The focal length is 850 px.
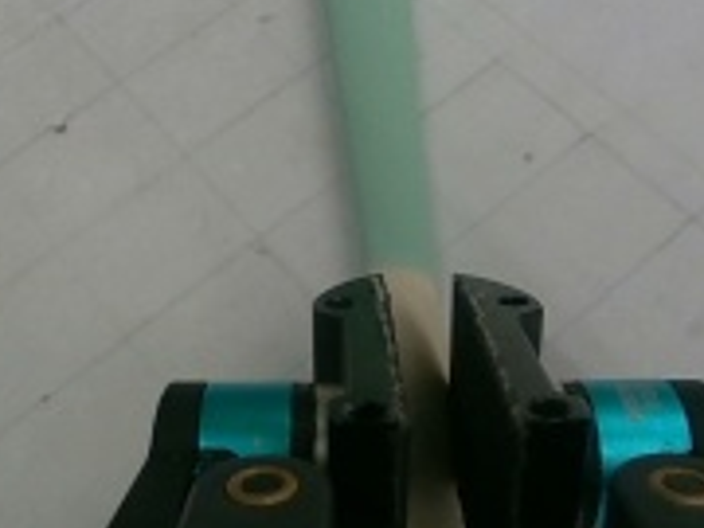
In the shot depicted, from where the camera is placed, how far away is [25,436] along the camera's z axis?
0.113 meters

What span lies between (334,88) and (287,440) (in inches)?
2.87

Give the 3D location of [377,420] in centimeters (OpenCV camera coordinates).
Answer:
(0.2, 1.3, 7.2)

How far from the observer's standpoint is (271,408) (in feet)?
0.265

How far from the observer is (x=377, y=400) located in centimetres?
7.4

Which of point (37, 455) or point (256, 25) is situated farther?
point (256, 25)

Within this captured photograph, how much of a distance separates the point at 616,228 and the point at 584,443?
0.057 meters

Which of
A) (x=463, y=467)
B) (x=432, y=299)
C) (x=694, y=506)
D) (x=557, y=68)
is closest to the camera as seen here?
(x=694, y=506)

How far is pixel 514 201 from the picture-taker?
12.4cm

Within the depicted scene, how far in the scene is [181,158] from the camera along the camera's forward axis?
132 millimetres

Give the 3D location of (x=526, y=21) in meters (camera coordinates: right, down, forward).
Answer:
(0.028, -0.039, 0.139)

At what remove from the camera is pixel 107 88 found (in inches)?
5.50

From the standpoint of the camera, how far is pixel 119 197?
0.130 meters

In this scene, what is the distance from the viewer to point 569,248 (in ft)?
0.393

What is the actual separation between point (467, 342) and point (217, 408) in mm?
27

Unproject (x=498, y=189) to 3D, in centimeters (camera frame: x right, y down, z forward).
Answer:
(2.1, -1.1, 12.5)

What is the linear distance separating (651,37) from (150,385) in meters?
0.093

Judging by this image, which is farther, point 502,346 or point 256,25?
point 256,25

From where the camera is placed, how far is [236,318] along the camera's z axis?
0.390 ft

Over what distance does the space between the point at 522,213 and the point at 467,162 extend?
0.46 inches

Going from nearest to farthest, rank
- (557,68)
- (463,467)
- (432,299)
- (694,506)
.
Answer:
1. (694,506)
2. (463,467)
3. (432,299)
4. (557,68)

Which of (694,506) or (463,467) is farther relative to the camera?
(463,467)

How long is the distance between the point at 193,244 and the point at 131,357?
0.063 ft
